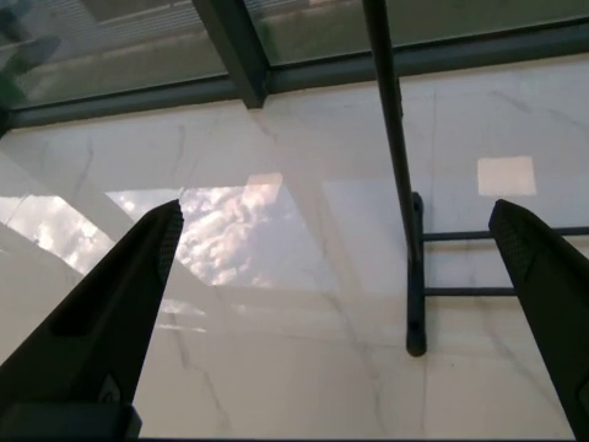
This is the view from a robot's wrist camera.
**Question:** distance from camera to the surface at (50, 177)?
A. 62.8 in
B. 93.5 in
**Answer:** A. 62.8 in

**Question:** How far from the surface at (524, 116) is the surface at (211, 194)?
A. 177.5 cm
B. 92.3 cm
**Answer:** B. 92.3 cm

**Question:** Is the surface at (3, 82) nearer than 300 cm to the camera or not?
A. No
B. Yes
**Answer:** B. Yes

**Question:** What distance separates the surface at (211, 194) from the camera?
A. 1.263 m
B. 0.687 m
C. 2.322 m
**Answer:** A. 1.263 m

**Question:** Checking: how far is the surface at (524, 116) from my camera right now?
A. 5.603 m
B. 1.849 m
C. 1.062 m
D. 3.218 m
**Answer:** C. 1.062 m

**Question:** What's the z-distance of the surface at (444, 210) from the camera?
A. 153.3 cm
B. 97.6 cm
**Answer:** B. 97.6 cm

